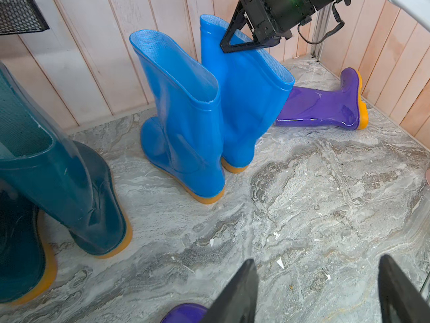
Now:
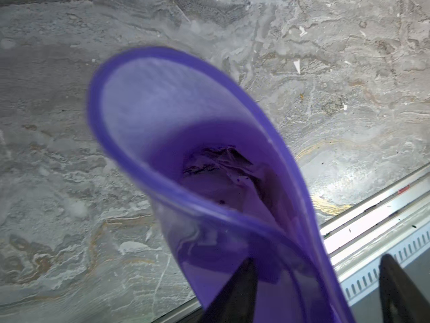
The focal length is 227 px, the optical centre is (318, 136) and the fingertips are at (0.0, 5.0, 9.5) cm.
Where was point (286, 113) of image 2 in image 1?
[283, 310]
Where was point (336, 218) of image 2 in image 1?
out of view
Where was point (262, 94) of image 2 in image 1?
[259, 303]
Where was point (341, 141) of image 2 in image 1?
[337, 310]
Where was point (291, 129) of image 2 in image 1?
out of view
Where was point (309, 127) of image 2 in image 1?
[306, 312]
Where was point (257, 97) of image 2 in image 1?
[256, 307]
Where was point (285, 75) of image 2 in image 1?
[273, 276]
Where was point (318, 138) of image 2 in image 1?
[317, 319]
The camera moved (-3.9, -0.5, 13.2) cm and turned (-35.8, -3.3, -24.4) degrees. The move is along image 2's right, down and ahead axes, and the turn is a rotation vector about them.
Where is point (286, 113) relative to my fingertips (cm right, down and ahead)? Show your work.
Same point in image 1: (283, 310)
Lens distortion: small, but non-square pixels can throw off triangulation
Estimated depth ≈ 32.6 cm
Right of the camera ≈ -4.5 cm
Down from the camera ≈ -3.0 cm
Offset = (right, down, depth) - fingertips = (-4.5, -3.0, 32.6) - (0.0, 5.0, 9.5) = (-4.5, -8.0, 23.1) cm
Would closing now pinch that exact spot? no
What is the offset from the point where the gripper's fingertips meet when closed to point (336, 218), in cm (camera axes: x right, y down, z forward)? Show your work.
Same point in image 1: out of view, so can't triangulate
Estimated depth ≈ 35.3 cm
Right of the camera ≈ 2.8 cm
Down from the camera ≈ 11.9 cm
Offset = (right, down, depth) - fingertips = (2.8, 11.9, 35.3) - (0.0, 5.0, 9.5) = (2.8, 6.9, 25.8) cm
Would closing now pinch that exact spot? no
